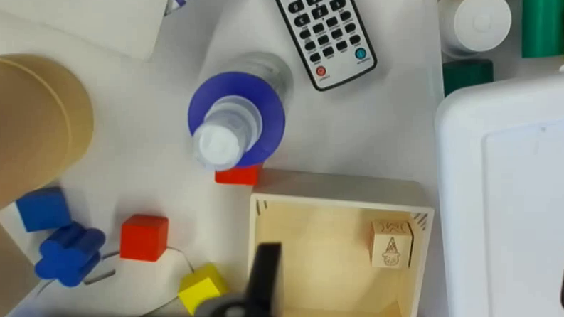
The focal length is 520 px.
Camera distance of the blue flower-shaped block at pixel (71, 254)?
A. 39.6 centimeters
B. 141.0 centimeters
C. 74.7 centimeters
A
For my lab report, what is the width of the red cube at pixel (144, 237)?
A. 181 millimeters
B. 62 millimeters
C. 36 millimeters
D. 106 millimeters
C
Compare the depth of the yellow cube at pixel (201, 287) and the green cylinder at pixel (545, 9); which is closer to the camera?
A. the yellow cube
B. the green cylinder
B
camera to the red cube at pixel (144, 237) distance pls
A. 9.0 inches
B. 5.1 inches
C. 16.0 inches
C
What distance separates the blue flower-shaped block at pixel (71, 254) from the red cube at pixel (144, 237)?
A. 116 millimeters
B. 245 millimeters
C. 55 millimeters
C
